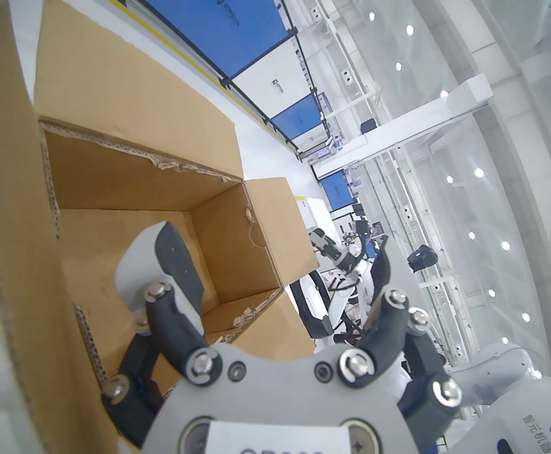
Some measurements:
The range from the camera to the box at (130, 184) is 0.3 metres.
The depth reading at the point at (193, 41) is 2.0 metres.
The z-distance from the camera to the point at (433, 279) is 5.8 metres.
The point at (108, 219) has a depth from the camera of 0.3 metres.
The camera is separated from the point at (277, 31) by 2.2 metres.
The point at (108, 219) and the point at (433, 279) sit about 7.4 metres from each other.
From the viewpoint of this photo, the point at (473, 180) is 4.7 metres away.
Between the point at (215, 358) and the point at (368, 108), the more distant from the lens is the point at (368, 108).
